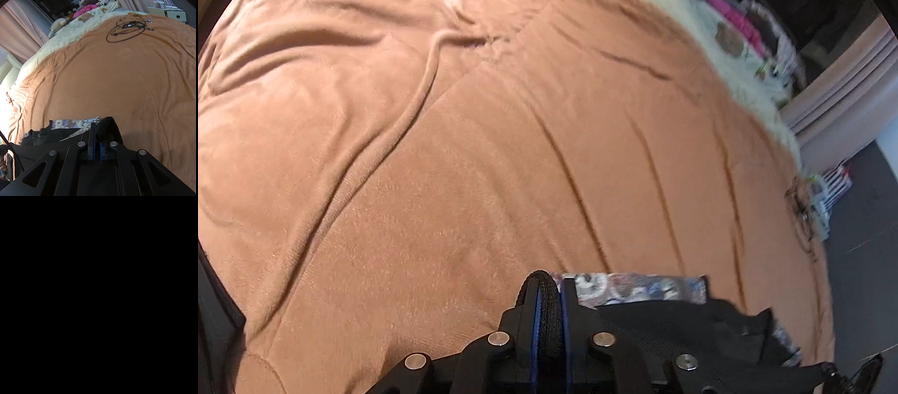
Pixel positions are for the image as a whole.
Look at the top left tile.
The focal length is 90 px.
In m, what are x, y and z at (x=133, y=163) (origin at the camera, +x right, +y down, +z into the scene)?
(0.029, 0.053, 0.061)

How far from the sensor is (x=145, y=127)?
0.177 m

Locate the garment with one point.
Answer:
[61,132]

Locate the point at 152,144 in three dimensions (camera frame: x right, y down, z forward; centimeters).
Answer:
(10.7, 8.9, 14.8)

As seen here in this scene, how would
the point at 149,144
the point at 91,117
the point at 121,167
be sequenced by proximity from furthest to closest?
the point at 91,117, the point at 149,144, the point at 121,167

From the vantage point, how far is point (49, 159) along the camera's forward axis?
53mm

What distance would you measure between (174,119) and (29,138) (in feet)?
1.679

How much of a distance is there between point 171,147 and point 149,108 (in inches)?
4.12

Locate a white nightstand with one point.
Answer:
[171, 12]

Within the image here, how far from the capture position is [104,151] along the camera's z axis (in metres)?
0.070

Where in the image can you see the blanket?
(113, 82)

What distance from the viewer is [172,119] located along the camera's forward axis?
0.150m

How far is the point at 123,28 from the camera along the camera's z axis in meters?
0.405

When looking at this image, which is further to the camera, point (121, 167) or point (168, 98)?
point (168, 98)

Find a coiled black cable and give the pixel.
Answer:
[128,29]

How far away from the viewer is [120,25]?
434 millimetres

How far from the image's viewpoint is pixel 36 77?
0.687m

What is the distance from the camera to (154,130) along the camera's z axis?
0.162 meters

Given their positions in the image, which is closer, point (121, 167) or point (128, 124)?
point (121, 167)

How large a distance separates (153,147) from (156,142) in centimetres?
1.1
